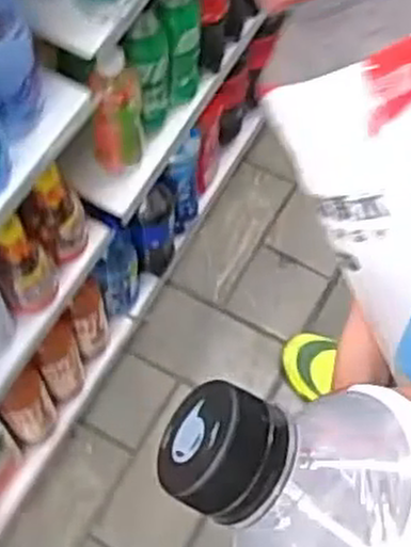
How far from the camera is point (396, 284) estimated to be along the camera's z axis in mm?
243

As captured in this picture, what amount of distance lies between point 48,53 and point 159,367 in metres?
0.707

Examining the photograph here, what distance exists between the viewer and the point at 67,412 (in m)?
1.324

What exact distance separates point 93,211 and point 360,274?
2.798 ft

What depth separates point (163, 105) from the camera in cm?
109.9

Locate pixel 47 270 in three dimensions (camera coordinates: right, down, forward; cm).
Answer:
(-18.9, -0.4, 98.7)

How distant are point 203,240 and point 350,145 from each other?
135.3cm

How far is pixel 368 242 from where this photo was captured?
239mm

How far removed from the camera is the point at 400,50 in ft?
0.688

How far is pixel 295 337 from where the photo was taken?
1.411 meters

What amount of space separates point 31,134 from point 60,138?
0.036 m

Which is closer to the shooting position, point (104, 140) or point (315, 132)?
point (315, 132)

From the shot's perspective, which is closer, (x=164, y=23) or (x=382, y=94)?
(x=382, y=94)

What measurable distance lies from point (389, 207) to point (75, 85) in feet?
2.197

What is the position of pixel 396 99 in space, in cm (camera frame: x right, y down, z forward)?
(4.9, -4.4, 21.2)

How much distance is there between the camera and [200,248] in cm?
156.5

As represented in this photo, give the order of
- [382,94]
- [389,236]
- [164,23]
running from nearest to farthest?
[382,94] → [389,236] → [164,23]

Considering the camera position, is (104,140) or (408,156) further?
(104,140)

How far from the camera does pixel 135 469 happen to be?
1.395 meters

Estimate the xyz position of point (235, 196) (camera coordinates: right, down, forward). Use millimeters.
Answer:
(57, -149, 1601)

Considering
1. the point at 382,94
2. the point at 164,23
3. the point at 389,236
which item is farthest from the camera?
the point at 164,23

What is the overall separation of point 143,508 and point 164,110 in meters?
0.651

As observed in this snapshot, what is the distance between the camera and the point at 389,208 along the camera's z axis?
22.9 centimetres
